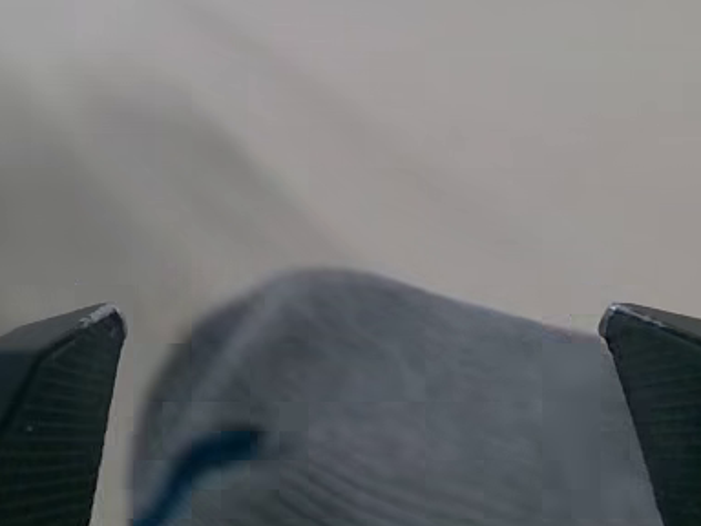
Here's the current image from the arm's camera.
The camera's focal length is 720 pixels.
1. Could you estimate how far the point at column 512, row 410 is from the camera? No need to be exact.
150 millimetres
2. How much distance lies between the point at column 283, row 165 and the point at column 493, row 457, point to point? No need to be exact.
102 millimetres
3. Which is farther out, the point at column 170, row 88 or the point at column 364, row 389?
the point at column 170, row 88
